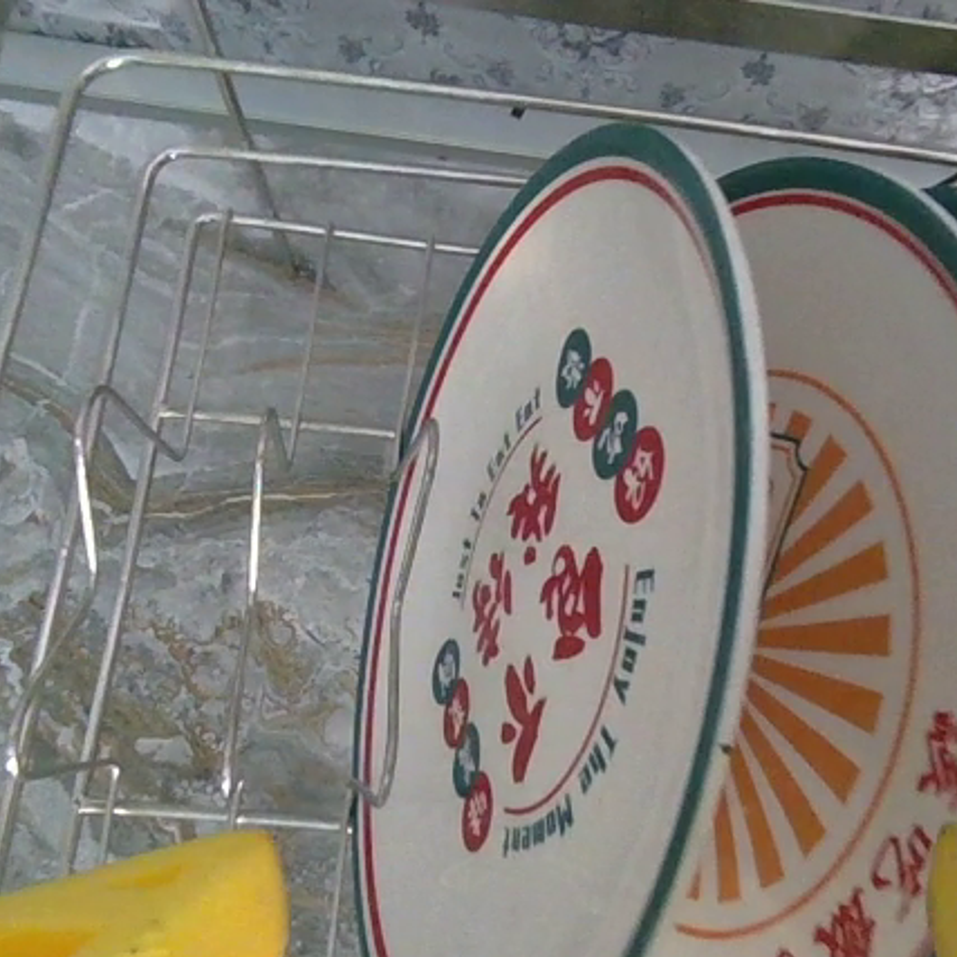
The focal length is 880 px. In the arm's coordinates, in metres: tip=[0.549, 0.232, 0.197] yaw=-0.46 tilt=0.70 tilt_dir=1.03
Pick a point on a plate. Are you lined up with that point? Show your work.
Plate: pixel (624, 252)
Spot straight below the gripper: (600, 857)
Offset right in the picture ≈ 0.007 m
Offset up in the picture ≈ 0.093 m
Picture right, in the arm's axes = (cos(yaw), sin(yaw)) = (cos(-0.46), sin(-0.46)) = (0.896, -0.444)
Picture up, in the arm's axes = (-sin(yaw), cos(yaw)) = (0.444, 0.896)
Move = offset right * picture right + offset up * picture up = 0.007 * (0.896, -0.444) + 0.093 * (0.444, 0.896) = (0.048, 0.080) m
Target = tip + move = (0.549, 0.232) + (0.048, 0.080) = (0.597, 0.312) m
Length of the move = sqrt(0.048^2 + 0.080^2) = 0.093 m
Lined up (within 0.02 m)? 0.093 >= 0.02, so no
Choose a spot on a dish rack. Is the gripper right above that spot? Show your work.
Dish rack: pixel (90, 581)
Spot straight below the gripper: (600, 857)
Offset right in the picture ≈ -0.142 m
Offset up in the picture ≈ 0.068 m
Picture right, in the arm's axes = (cos(yaw), sin(yaw)) = (cos(-0.46), sin(-0.46)) = (0.896, -0.444)
Picture up, in the arm's axes = (-sin(yaw), cos(yaw)) = (0.444, 0.896)
Move = offset right * picture right + offset up * picture up = -0.142 * (0.896, -0.444) + 0.068 * (0.444, 0.896) = (-0.097, 0.124) m
Target = tip + move = (0.549, 0.232) + (-0.097, 0.124) = (0.452, 0.356) m
Length of the move = sqrt((-0.097)^2 + 0.124^2) = 0.157 m
Lined up (within 0.02 m)? 0.157 >= 0.02, so no
